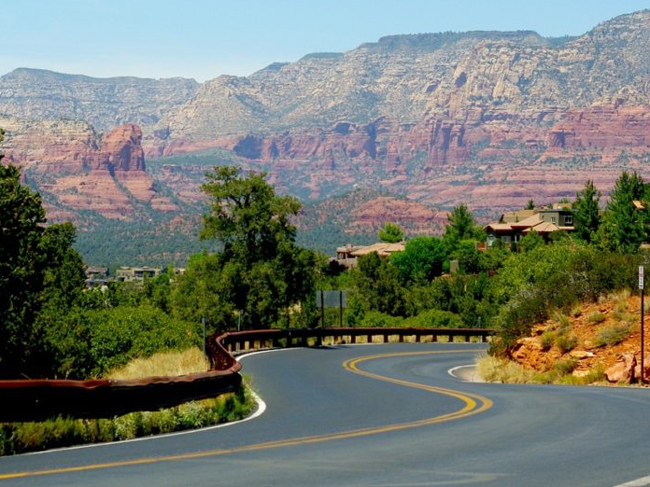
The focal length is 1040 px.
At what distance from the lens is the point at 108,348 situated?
4348 centimetres

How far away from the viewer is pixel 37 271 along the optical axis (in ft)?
112

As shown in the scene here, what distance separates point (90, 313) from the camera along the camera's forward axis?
52.0 metres

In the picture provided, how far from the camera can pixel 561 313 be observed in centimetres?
3787

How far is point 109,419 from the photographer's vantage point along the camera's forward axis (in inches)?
553

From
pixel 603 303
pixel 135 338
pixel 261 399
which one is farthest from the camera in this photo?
pixel 135 338

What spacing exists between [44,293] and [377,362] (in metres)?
14.4

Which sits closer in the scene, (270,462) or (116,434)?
(270,462)

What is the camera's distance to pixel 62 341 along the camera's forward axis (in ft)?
130

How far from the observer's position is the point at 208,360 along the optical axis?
34.2m

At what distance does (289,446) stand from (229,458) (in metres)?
1.52

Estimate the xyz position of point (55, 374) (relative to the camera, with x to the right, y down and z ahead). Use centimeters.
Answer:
(-883, 430, 3440)

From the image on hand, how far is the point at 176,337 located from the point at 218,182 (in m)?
30.0

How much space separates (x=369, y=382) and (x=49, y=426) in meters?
17.3

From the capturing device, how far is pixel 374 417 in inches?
696

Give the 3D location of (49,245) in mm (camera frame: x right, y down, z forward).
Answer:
(-10438, 85, 39764)

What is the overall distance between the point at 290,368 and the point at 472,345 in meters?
30.5

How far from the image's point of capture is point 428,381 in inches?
1267

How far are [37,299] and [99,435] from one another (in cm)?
2339

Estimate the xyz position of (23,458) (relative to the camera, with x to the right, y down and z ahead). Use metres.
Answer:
(-3.31, 2.37, 11.58)

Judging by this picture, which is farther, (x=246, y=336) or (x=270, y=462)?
(x=246, y=336)

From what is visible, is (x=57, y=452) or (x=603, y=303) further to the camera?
(x=603, y=303)

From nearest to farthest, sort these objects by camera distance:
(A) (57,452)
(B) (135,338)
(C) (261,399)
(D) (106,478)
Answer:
(D) (106,478) → (A) (57,452) → (C) (261,399) → (B) (135,338)
